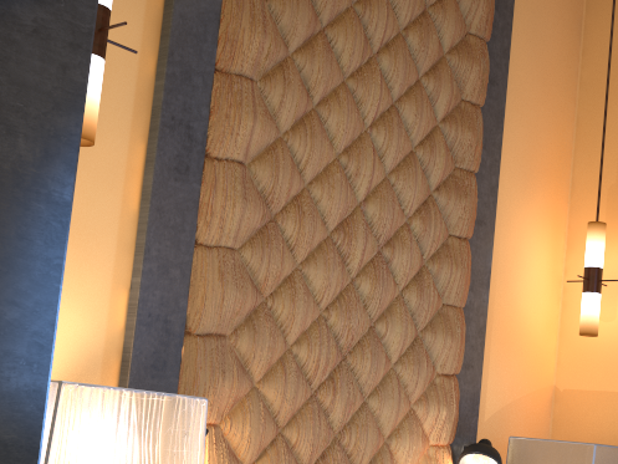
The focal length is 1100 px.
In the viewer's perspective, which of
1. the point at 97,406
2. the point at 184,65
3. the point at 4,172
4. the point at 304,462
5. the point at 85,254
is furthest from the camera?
the point at 304,462

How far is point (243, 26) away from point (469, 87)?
1322 millimetres

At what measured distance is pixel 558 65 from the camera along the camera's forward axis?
545 centimetres

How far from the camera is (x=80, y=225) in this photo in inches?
133

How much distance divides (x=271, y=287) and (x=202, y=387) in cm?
46

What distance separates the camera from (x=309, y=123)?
13.1 feet

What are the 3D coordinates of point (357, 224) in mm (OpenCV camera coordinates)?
(183, -27, 4152)

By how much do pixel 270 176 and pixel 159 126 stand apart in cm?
46

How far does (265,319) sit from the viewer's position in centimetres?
378

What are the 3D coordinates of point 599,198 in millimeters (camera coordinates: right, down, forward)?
(1364, -159, 5128)

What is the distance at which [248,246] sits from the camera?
12.3ft

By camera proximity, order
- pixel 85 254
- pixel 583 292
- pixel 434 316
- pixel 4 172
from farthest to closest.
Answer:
1. pixel 583 292
2. pixel 434 316
3. pixel 85 254
4. pixel 4 172

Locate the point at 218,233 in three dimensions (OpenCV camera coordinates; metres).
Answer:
(-0.30, 0.01, 3.65)

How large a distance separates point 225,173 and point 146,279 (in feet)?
1.52

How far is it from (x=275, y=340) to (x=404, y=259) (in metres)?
0.77

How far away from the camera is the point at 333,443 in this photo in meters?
4.03

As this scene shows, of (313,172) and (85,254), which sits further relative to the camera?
(313,172)

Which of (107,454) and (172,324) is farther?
(172,324)

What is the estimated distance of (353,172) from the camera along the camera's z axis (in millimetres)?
4163

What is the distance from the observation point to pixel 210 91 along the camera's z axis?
371 centimetres

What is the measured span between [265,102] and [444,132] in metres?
1.03

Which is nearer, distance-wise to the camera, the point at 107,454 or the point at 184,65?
the point at 107,454

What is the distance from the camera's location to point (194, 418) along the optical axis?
289cm
